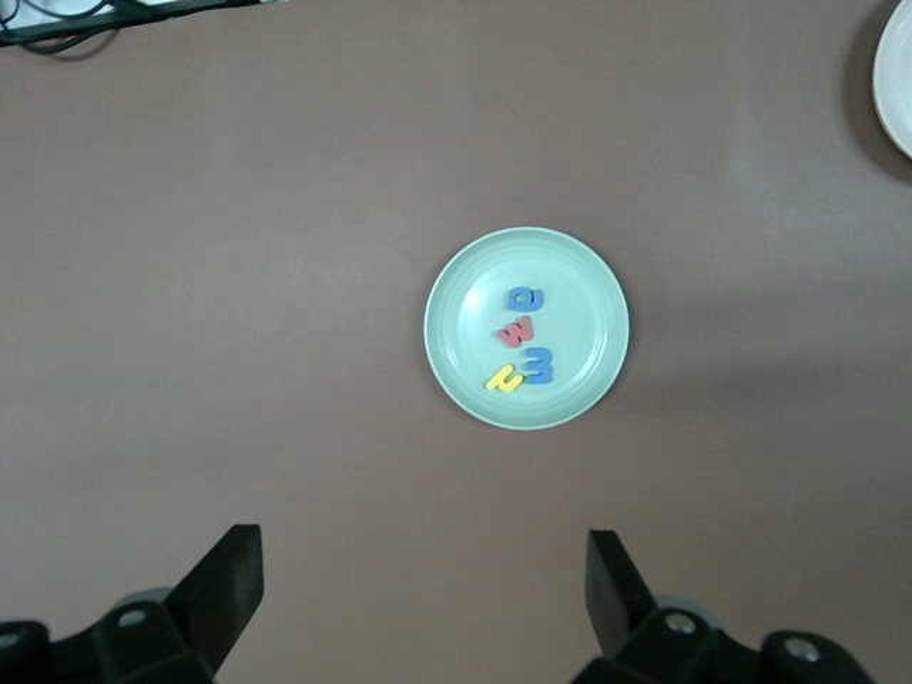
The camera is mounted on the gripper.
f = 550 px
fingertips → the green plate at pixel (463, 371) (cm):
40.7
